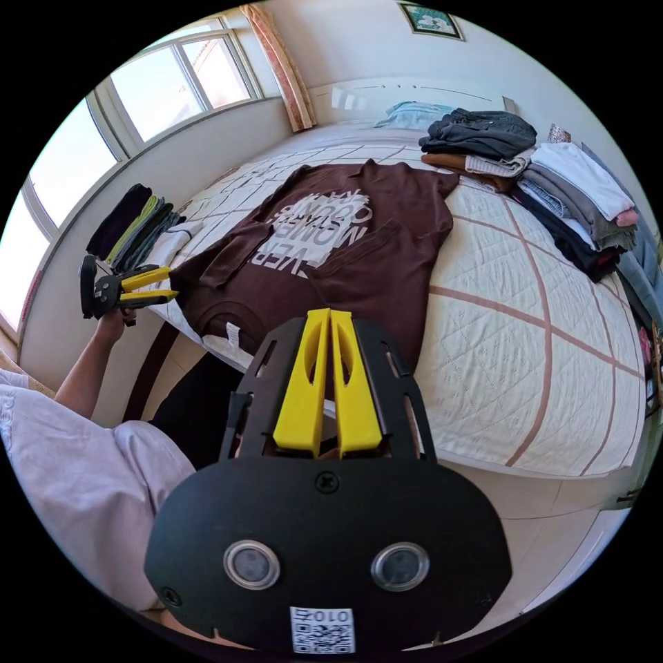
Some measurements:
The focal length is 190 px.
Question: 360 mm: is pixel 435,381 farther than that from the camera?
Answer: No

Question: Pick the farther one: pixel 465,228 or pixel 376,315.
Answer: Pixel 465,228

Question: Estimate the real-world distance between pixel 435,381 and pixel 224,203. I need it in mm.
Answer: Around 730 mm

